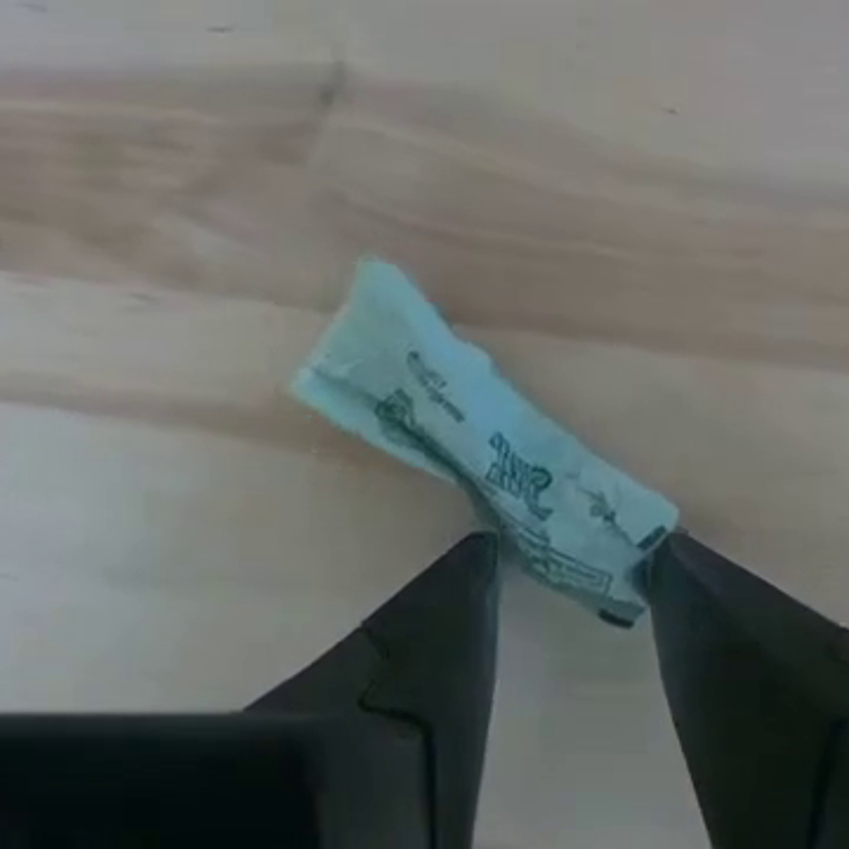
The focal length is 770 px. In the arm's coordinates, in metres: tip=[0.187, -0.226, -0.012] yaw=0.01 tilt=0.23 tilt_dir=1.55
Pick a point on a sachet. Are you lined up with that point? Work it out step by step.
Sachet: at (453, 449)
Going straight down, the gripper lands at: (577, 558)
Error right in the image ≈ -0.018 m
Error up in the image ≈ 0.016 m
Image right, in the arm's axes = (cos(yaw), sin(yaw)) = (cos(0.01), sin(0.01)) = (1.000, 0.010)
Image up, in the arm's axes = (-sin(yaw), cos(yaw)) = (-0.010, 1.000)
Move = error right × image right + error up × image up = -0.018 × (1.000, 0.010) + 0.016 × (-0.010, 1.000) = (-0.018, 0.016) m
Goal = tip + move = (0.187, -0.226) + (-0.018, 0.016) = (0.169, -0.210) m
Length of the move = √((-0.018)² + 0.016²) = 0.024 m
Lined up (within 0.02 m)? 0.024 ≥ 0.02, so no
